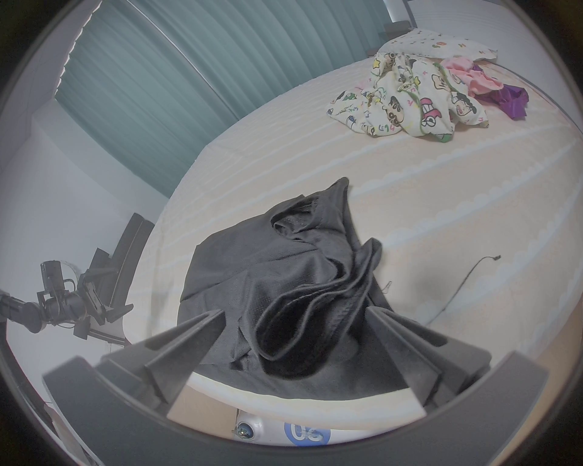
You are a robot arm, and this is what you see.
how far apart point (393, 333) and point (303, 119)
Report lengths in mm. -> 506 millimeters.
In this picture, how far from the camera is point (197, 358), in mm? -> 58 millimeters.
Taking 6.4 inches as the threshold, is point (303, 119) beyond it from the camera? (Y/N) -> Y.
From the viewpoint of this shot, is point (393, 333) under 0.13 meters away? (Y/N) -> Y.
